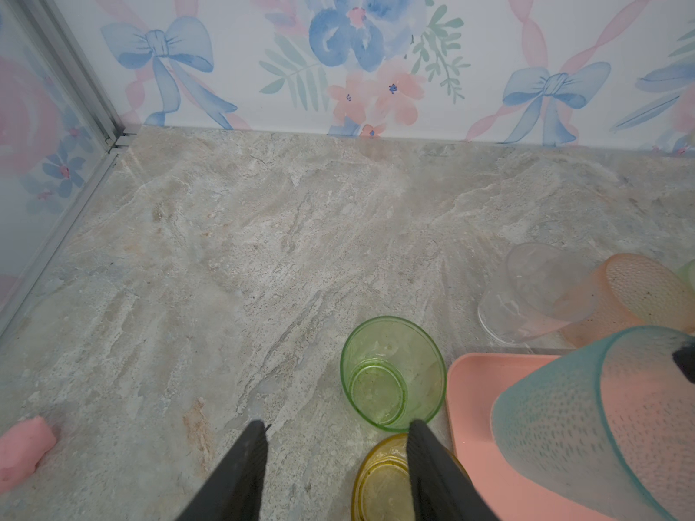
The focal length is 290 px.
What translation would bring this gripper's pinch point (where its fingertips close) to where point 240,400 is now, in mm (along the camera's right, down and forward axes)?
(-92, 64, 163)

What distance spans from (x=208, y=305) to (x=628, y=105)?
2.196ft

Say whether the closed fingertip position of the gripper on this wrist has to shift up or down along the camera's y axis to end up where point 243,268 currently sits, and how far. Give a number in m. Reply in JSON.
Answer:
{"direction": "up", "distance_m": 0.044}

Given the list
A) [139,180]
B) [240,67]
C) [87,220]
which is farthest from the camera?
[240,67]

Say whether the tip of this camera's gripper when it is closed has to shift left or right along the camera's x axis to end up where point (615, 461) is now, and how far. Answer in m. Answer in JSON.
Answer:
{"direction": "right", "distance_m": 0.106}

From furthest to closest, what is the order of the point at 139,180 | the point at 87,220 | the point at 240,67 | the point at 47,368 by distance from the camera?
the point at 240,67, the point at 139,180, the point at 87,220, the point at 47,368

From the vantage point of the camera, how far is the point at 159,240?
34.2 centimetres

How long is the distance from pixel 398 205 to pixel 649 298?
0.865ft

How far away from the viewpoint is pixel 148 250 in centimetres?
33.3

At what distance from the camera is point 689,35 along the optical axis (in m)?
0.408

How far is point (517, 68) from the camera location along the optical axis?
43.4cm

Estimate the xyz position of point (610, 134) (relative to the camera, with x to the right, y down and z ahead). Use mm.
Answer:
(446, -199, 513)

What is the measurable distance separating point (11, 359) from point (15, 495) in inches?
4.42

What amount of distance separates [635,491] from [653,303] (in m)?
0.247

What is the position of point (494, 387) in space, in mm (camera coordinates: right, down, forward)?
(137, 111, 274)

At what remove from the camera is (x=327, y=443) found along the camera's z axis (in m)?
0.243

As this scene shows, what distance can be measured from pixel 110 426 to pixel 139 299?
0.369ft

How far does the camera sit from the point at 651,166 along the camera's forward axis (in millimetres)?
481

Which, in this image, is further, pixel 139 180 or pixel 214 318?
pixel 139 180

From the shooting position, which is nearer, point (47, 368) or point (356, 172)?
point (47, 368)

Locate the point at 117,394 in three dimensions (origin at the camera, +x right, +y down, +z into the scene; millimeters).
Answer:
(-204, 110, 251)

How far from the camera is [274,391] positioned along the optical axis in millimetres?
262

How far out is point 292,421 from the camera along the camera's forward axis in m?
0.250

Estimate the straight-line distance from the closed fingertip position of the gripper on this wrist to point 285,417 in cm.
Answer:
18.2

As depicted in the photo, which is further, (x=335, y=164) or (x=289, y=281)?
(x=335, y=164)

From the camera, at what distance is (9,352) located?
26.3 centimetres

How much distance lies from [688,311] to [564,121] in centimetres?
35.9
